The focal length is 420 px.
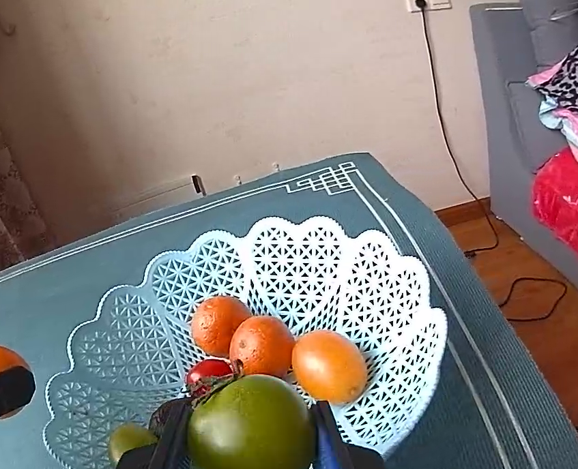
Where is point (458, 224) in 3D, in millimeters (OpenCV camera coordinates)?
(705, -61, 1659)

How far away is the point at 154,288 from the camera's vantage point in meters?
0.280

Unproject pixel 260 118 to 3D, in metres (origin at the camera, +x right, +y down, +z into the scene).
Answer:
(-0.091, -0.396, 1.393)

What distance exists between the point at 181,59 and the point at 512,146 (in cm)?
118.0

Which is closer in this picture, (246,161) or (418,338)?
(418,338)

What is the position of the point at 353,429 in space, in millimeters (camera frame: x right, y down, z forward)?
(33, 94, 187)

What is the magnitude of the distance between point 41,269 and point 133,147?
956mm

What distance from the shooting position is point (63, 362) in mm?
304

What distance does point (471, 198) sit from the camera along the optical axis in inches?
64.93

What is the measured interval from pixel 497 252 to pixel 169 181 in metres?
1.224

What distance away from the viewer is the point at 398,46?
134.7 cm

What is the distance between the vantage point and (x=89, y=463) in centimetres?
16.5

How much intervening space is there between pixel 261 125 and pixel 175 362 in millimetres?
1232

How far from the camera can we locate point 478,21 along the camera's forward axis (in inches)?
50.66

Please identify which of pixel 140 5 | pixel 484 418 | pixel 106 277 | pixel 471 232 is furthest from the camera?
pixel 471 232

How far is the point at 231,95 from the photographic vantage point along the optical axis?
134.3 cm

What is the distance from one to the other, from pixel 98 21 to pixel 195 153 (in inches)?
22.76

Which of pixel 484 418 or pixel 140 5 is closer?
pixel 484 418

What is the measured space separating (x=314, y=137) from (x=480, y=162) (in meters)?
0.699

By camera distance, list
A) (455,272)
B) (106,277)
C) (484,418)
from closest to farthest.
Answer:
(484,418), (455,272), (106,277)

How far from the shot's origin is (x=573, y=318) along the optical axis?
1.085m

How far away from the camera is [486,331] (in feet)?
0.780

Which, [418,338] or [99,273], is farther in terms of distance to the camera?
[99,273]
